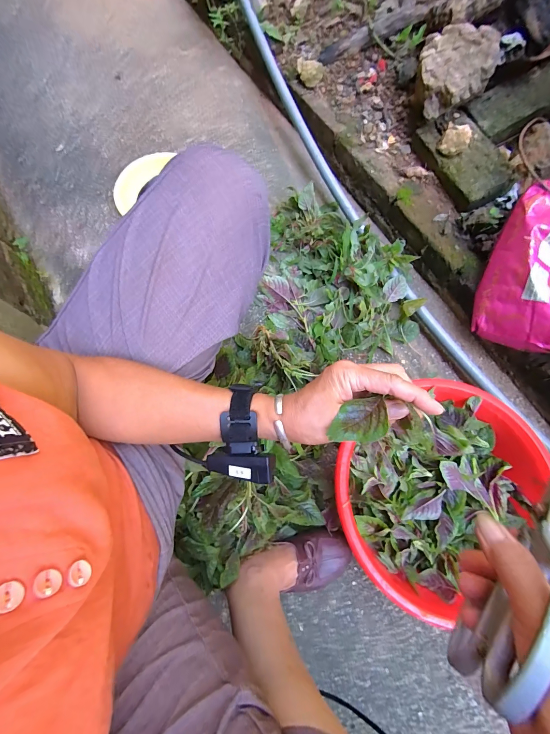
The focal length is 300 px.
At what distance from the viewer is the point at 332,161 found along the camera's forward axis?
2.662ft

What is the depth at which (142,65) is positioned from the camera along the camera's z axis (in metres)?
0.924

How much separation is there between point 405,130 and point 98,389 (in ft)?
2.983

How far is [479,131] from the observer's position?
26.76 inches

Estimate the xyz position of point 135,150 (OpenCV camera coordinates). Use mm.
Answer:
(-383, -595, 832)

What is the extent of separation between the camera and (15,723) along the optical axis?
131 millimetres

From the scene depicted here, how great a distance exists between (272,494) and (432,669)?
0.402 m

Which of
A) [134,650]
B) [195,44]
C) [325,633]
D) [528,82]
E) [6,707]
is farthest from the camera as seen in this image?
[195,44]

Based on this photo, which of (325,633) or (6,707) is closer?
(6,707)

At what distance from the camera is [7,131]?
0.864m

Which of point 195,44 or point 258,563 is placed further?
point 195,44

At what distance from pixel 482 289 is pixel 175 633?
2.394 feet

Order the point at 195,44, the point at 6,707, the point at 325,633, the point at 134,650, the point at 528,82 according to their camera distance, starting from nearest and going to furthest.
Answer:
the point at 6,707 → the point at 134,650 → the point at 325,633 → the point at 528,82 → the point at 195,44

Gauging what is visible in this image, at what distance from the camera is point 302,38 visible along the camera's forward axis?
2.760 ft

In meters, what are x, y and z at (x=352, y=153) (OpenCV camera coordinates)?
(0.192, -0.530, 0.751)

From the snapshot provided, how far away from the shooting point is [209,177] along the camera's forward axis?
28.6 cm

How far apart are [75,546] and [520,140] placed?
1.007m

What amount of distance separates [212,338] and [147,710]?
323mm

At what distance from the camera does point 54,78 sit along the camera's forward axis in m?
0.887

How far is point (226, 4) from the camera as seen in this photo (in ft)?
2.763

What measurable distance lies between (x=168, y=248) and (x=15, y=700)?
304 mm

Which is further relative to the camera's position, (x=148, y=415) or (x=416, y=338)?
(x=416, y=338)

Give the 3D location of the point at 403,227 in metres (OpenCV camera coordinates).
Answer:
(0.301, -0.326, 0.708)
